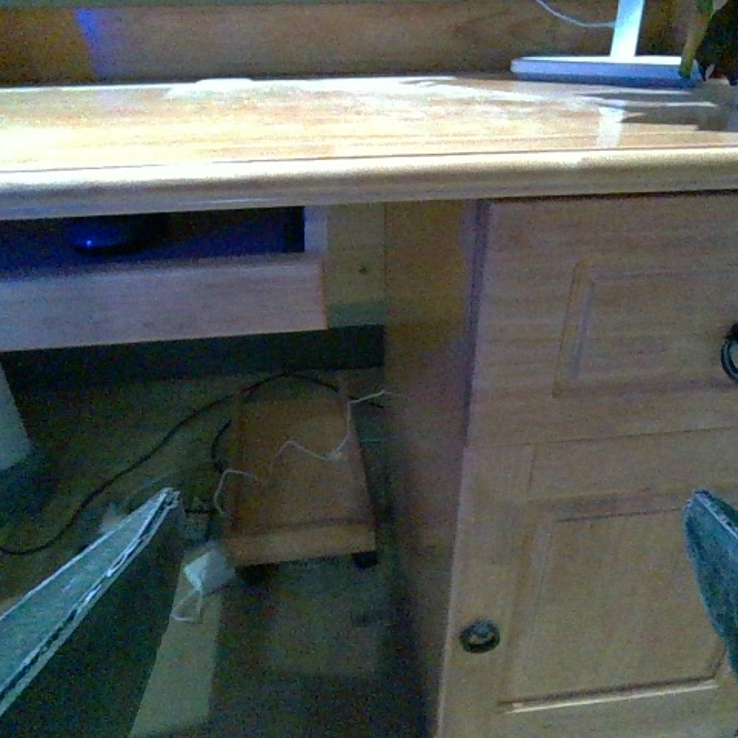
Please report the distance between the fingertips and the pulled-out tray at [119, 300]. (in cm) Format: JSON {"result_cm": 32.6}
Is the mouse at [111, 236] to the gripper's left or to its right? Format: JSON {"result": "left"}
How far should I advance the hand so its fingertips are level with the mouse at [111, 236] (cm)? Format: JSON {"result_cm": 28.6}
